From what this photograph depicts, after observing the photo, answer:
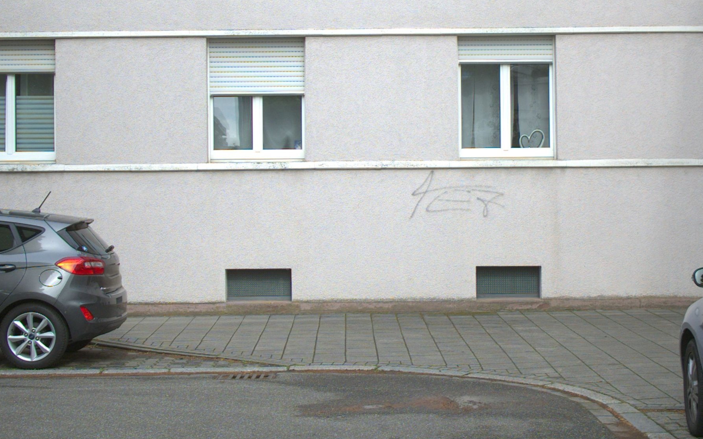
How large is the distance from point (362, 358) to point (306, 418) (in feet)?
11.0

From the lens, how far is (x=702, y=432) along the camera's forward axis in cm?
834

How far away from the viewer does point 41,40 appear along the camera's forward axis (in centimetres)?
1623

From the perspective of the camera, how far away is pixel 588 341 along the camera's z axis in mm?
13443

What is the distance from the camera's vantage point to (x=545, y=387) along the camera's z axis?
10879 mm

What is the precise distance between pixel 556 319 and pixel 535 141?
256 cm

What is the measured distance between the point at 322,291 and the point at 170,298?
183 centimetres

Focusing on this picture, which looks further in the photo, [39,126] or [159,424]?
[39,126]

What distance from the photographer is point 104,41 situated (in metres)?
16.2

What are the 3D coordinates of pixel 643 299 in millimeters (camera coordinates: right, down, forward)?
(3514, 957, 16226)

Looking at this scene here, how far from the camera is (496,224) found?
640 inches

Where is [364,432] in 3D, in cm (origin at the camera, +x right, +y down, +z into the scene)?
(8, 137, 869)

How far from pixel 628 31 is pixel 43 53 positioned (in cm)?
709

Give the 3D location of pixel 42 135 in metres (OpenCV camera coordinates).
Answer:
(-3.82, -1.03, 16.64)

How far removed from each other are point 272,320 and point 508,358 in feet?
13.6

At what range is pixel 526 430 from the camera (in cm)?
885

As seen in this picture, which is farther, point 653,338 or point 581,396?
point 653,338

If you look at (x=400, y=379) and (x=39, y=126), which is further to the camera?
(x=39, y=126)

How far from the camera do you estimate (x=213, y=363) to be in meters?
12.7

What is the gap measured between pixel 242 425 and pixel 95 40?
841 centimetres

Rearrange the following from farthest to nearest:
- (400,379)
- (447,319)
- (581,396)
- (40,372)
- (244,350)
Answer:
(447,319)
(244,350)
(40,372)
(400,379)
(581,396)

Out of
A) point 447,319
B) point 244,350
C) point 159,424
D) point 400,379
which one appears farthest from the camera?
point 447,319

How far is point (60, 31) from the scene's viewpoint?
16.2 m
